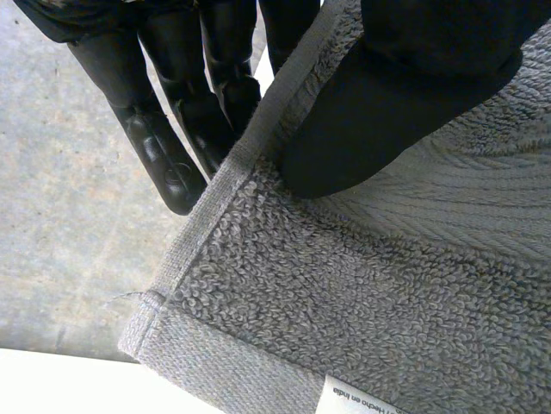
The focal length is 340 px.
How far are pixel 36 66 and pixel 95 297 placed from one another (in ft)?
1.117

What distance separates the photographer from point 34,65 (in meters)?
0.448

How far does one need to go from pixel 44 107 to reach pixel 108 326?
0.344m

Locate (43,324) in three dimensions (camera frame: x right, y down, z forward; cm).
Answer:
(-35.1, 17.3, 50.4)

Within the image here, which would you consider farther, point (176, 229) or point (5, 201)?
point (176, 229)

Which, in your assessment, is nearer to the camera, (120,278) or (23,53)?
(23,53)

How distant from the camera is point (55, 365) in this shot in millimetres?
483

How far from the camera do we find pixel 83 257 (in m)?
0.512

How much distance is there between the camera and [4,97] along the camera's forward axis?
17.34 inches

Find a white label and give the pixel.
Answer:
[362,399]

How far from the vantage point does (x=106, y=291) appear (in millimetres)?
534

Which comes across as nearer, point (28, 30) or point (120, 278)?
point (28, 30)

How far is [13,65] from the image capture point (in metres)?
0.439

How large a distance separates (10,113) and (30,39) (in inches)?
3.97

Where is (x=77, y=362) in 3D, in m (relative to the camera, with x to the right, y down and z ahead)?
(-0.299, 0.230, 0.504)

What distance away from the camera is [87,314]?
52.8 cm

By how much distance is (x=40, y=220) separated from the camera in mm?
480

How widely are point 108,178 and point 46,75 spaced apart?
15.6 centimetres
